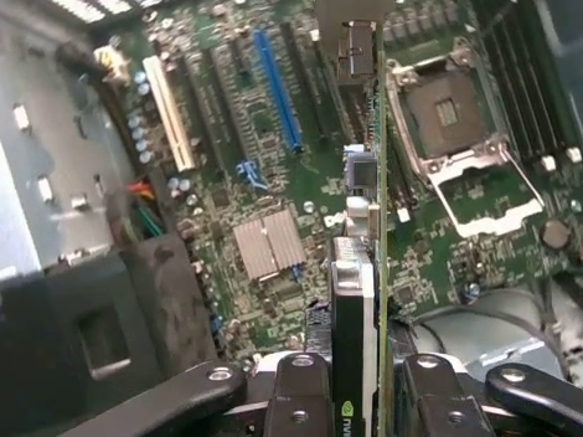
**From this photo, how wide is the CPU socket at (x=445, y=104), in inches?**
3.2

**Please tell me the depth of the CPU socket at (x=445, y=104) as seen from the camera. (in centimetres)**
37.0

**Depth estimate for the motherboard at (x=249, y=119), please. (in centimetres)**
36.9

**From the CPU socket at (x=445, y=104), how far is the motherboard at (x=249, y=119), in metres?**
0.149

